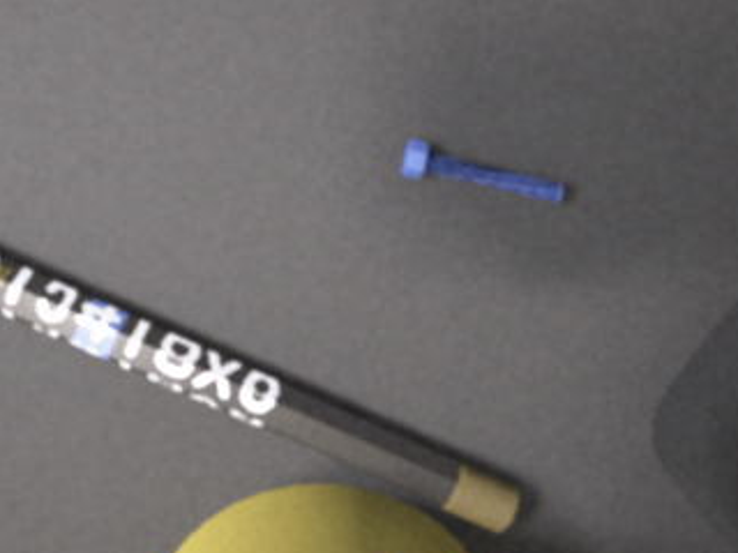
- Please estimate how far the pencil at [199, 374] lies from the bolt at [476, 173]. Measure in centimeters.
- About 6.8 cm.
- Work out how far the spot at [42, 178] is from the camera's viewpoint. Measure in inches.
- Roughly 7.5 in from the viewpoint.
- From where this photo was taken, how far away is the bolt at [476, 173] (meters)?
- The bolt at [476, 173] sits about 0.188 m away.
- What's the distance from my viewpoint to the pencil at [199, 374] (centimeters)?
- It's 19.0 cm away.
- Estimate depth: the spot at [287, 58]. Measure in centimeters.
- The depth is 18.7 cm.
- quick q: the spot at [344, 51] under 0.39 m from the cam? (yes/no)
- yes
